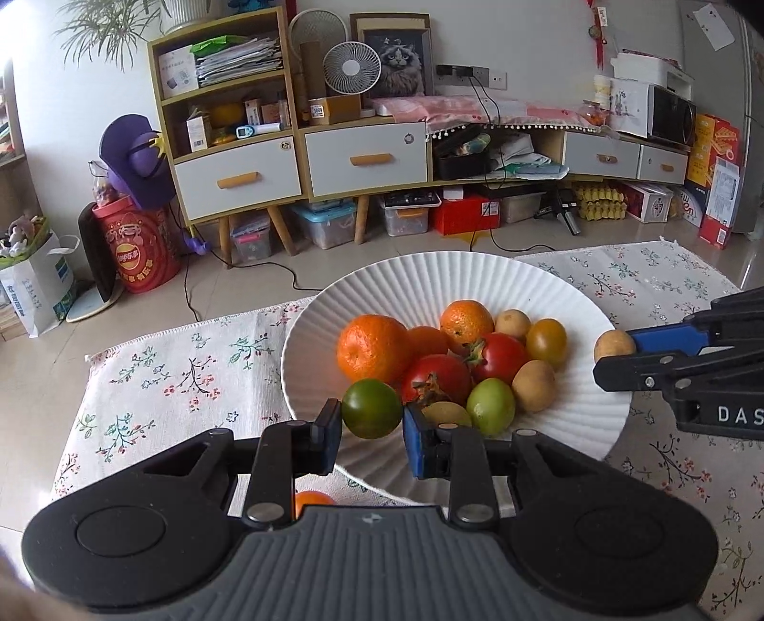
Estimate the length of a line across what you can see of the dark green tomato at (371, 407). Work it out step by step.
Actual size ≈ 2.5 cm
Opposite edges: (371, 379), (371, 439)
Size in the image = 439 - 379 = 60 px
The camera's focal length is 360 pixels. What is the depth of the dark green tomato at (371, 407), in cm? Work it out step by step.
Distance = focal length × actual size / size in the image = 360 × 2.5 / 60 = 15.0 cm
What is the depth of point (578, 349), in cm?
19.7
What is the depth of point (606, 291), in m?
0.295
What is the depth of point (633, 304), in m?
0.276
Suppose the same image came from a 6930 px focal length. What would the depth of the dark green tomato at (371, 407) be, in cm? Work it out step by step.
Distance = focal length × actual size / size in the image = 6930 × 2.5 / 60 = 288.8 cm
